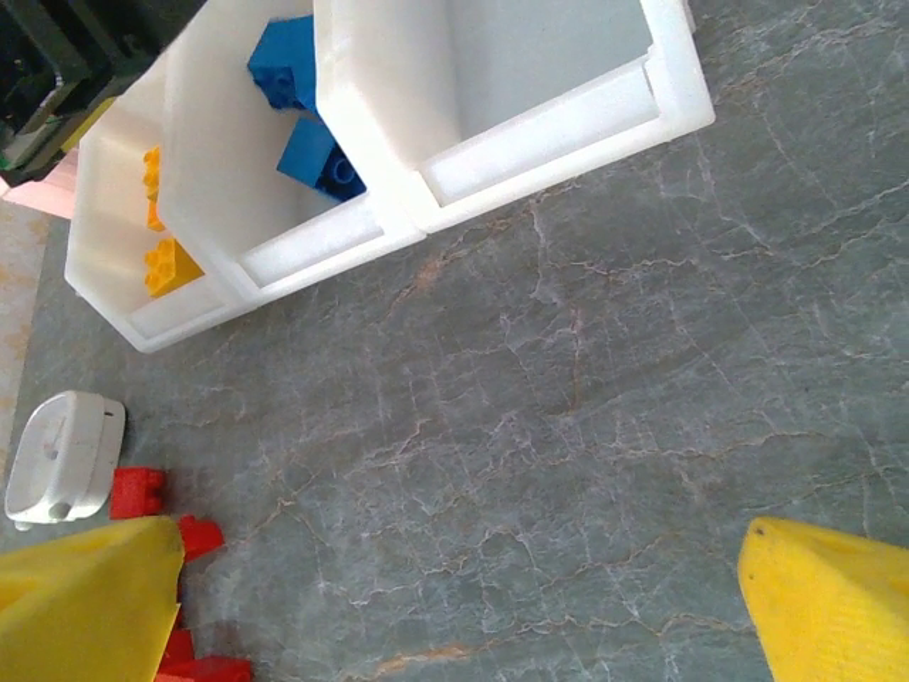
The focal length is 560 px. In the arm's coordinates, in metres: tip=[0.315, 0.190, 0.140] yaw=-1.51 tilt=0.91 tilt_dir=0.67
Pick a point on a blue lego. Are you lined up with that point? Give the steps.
Blue lego: at (281, 63)
Going straight down, the gripper lands at: (676, 510)
Gap right in the picture ≈ -0.167 m
Gap up in the picture ≈ 0.227 m
Picture right, in the arm's axes = (cos(yaw), sin(yaw)) = (cos(-1.51), sin(-1.51)) = (0.061, -0.998)
Picture up, in the arm's axes = (-sin(yaw), cos(yaw)) = (0.998, 0.061)
Move = gap right · picture right + gap up · picture up = -0.167 · (0.061, -0.998) + 0.227 · (0.998, 0.061) = (0.216, 0.181) m
Target = tip + move = (0.315, 0.190) + (0.216, 0.181) = (0.531, 0.371) m
Distance to move = √(0.216² + 0.181²) = 0.282 m
Lined up (within 0.02 m)? 0.282 ≥ 0.02, so no
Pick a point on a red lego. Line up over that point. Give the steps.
Red lego: at (137, 489)
Going straight down, the gripper lands at: (676, 510)
Gap right in the picture ≈ -0.323 m
Gap up in the picture ≈ 0.005 m
Picture right, in the arm's axes = (cos(yaw), sin(yaw)) = (cos(-1.51), sin(-1.51)) = (0.061, -0.998)
Picture up, in the arm's axes = (-sin(yaw), cos(yaw)) = (0.998, 0.061)
Move = gap right · picture right + gap up · picture up = -0.323 · (0.061, -0.998) + 0.005 · (0.998, 0.061) = (-0.015, 0.323) m
Target = tip + move = (0.315, 0.190) + (-0.015, 0.323) = (0.300, 0.513) m
Distance to move = √((-0.015)² + 0.323²) = 0.323 m
Lined up already (within 0.02 m)? 0.323 ≥ 0.02, so no
